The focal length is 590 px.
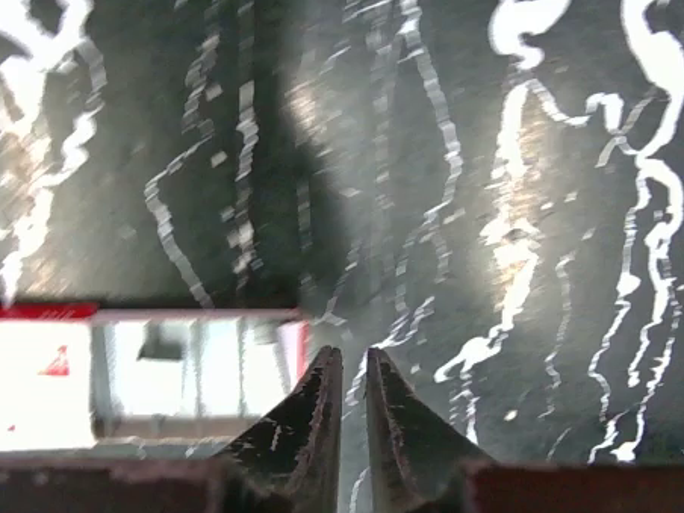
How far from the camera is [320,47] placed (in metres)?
0.160

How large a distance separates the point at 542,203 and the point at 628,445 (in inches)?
4.14

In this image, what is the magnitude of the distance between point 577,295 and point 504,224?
3.8 centimetres

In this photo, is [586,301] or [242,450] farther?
[586,301]

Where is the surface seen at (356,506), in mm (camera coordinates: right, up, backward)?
(5, -88, -203)

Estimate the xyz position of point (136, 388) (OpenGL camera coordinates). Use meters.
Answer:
(-0.059, -0.038, -0.170)

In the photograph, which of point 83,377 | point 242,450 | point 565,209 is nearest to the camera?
point 242,450

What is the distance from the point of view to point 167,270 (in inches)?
6.69

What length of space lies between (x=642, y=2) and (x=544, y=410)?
134mm

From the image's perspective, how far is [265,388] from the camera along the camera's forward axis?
7.12 inches

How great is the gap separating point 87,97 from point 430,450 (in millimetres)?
125

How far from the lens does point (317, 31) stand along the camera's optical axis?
159 mm

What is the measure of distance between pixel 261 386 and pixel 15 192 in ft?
0.281

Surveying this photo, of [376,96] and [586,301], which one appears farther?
[586,301]

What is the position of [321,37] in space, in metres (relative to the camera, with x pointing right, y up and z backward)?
(-0.005, 0.058, -0.160)

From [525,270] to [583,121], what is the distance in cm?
4.8

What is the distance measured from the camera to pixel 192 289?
0.566 ft

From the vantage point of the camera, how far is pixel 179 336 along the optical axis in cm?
17.1

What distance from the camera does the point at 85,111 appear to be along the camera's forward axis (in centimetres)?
15.5

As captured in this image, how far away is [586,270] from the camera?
19.2 cm

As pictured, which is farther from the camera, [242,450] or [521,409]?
[521,409]

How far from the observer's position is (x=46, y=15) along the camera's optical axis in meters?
0.148

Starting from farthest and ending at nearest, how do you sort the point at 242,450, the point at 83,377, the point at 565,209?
the point at 565,209 → the point at 83,377 → the point at 242,450
